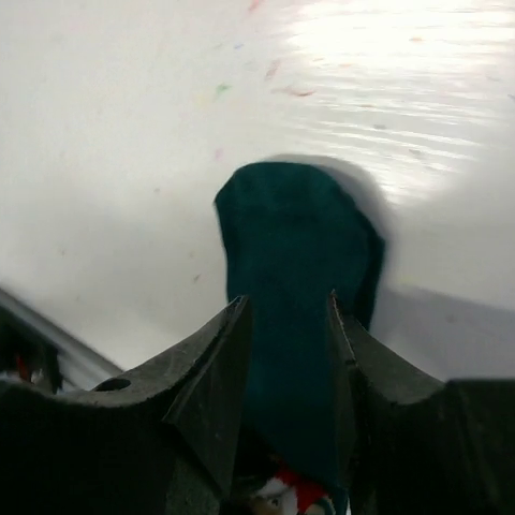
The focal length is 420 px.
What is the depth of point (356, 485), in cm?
6.9
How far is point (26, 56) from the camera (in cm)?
29.5
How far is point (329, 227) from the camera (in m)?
0.175
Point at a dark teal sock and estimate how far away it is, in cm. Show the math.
Location: (300, 244)
Edges: (292, 163), (333, 484)
Size in pixels = √((333 - 292)² + (484 - 163)²) = 324 px
Real size ≈ 15.5 cm
Depth = focal length × real size / size in pixels = 420 × 15.5 / 324 = 20.1 cm
